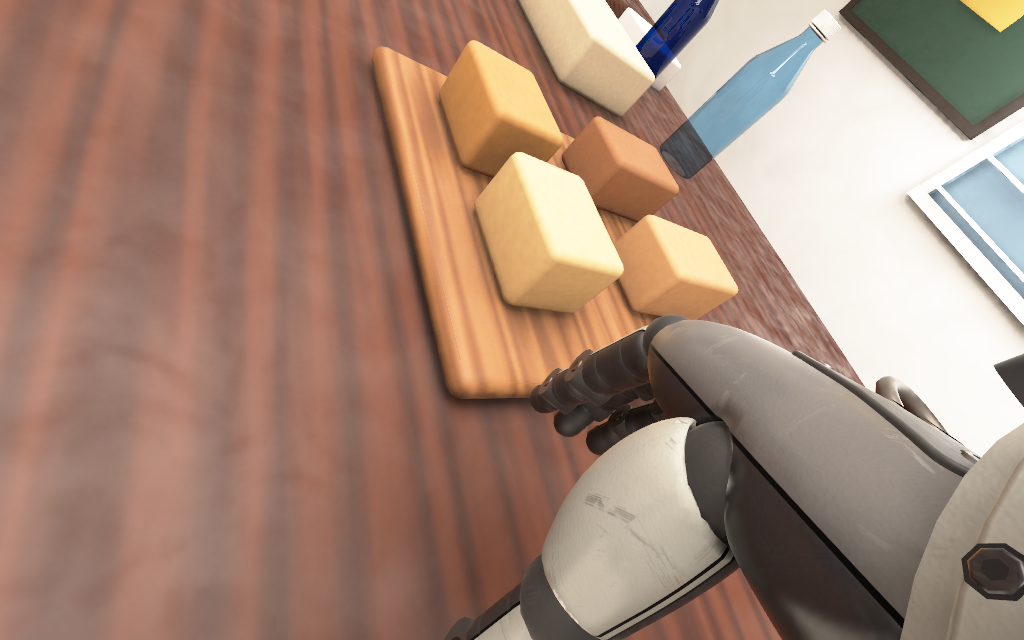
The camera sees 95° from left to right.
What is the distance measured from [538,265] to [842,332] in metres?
2.52

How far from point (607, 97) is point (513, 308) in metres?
0.47

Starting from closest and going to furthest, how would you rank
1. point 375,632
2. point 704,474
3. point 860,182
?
point 704,474, point 375,632, point 860,182

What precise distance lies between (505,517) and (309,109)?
259 millimetres

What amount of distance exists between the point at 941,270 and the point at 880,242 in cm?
25.5

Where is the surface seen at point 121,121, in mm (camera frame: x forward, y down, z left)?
(208, -87, 172)

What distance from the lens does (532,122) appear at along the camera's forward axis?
30.5cm

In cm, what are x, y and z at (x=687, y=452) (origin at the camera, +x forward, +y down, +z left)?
(7.3, 2.1, -2.7)

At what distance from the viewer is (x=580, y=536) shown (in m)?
0.08

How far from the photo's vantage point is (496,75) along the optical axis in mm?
310

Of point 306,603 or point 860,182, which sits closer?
point 306,603

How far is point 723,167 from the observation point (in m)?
2.76

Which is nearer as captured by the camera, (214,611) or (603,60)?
(214,611)

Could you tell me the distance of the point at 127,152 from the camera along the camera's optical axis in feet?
0.66

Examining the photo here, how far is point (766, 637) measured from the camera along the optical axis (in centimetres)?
28.1

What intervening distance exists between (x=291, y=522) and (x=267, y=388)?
0.169 ft

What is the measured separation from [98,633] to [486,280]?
0.671 ft

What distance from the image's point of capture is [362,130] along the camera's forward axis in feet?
1.01

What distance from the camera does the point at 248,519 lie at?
0.16 meters

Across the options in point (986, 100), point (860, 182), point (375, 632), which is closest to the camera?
point (375, 632)

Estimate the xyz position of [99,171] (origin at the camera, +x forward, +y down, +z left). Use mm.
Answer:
(191, -60, 166)

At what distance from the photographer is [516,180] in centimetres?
26.7

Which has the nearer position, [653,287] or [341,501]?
[341,501]
